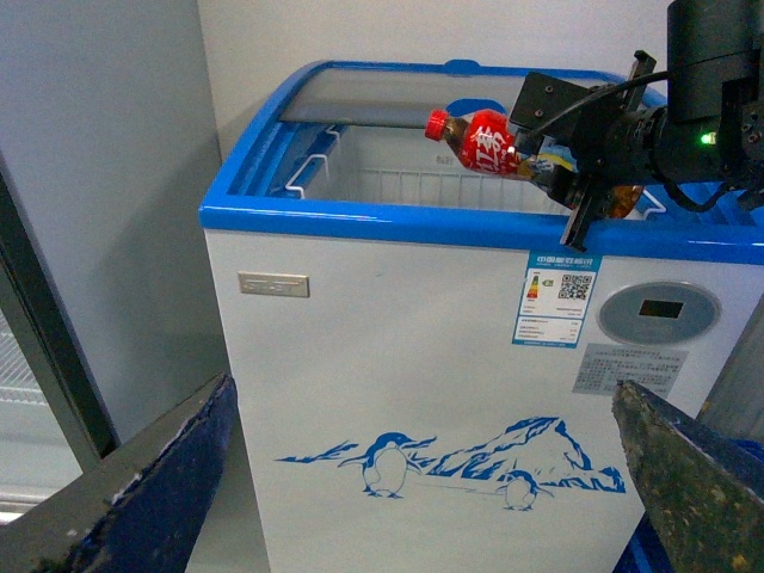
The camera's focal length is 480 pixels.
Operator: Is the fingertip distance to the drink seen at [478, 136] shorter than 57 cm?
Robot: Yep
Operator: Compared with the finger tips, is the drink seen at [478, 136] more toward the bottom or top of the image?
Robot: Top
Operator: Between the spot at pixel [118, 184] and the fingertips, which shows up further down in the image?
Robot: The fingertips
